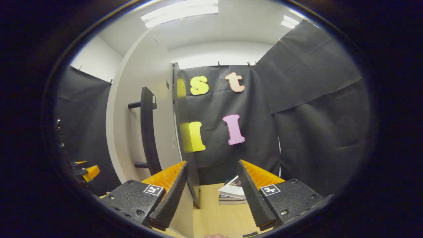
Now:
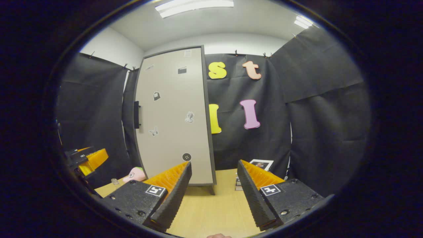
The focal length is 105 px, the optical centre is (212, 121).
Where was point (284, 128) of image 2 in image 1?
[271, 140]
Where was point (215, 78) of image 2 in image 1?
[197, 94]
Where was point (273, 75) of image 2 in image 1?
[258, 85]
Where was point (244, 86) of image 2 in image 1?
[227, 100]
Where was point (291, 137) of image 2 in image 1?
[280, 148]
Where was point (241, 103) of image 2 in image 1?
[224, 119]
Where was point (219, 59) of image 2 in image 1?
[201, 72]
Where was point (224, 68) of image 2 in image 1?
[206, 82]
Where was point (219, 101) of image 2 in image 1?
[202, 119]
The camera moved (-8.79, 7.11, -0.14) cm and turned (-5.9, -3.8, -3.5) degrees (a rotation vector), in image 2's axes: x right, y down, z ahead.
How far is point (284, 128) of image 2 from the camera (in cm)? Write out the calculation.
In image 1: (271, 140)
Lens distortion: too large to triangulate
Depth by eye ≈ 80.5 cm
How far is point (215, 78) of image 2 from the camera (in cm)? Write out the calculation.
In image 1: (197, 94)
Lens distortion: too large to triangulate
Depth by eye ≈ 93.9 cm
